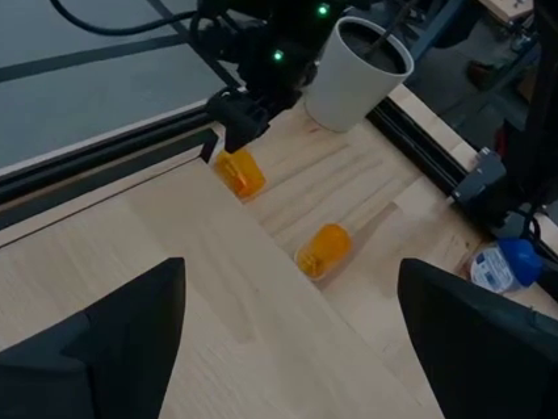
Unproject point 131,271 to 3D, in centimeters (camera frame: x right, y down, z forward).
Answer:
(-9.8, 4.1, 27.7)

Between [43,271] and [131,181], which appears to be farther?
[131,181]

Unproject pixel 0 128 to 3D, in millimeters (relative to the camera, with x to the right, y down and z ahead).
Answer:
(-939, -274, 1375)

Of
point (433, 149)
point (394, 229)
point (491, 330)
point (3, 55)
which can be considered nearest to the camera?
point (491, 330)

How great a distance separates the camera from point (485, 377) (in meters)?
0.076

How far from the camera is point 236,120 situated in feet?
1.311

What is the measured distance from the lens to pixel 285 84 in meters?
0.431

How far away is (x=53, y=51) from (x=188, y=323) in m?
1.795

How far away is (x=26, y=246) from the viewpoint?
10.09 inches

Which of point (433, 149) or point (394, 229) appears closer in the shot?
point (394, 229)

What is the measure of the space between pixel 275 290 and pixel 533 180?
0.508 m

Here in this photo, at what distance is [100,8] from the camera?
1978mm

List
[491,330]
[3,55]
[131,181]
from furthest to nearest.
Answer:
[3,55], [131,181], [491,330]

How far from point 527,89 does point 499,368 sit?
2734mm

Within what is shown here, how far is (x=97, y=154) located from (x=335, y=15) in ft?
0.968

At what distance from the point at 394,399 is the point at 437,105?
2778 millimetres

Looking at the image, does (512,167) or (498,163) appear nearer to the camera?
(512,167)

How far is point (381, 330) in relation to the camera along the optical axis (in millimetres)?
523

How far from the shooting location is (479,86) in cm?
320.3

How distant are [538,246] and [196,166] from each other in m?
0.641

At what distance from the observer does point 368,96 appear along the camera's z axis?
649mm

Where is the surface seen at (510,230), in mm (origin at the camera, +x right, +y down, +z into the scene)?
(374, 34, 706)

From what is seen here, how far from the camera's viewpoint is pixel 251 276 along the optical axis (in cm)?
31.4
